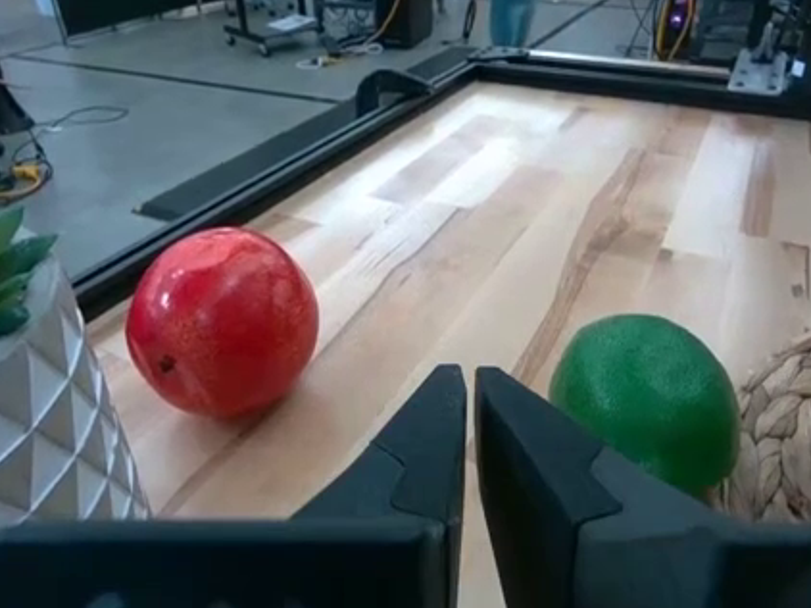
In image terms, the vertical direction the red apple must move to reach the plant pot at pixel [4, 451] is down.
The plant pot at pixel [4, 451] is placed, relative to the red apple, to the left in this shot.
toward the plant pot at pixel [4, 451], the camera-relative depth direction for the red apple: closer
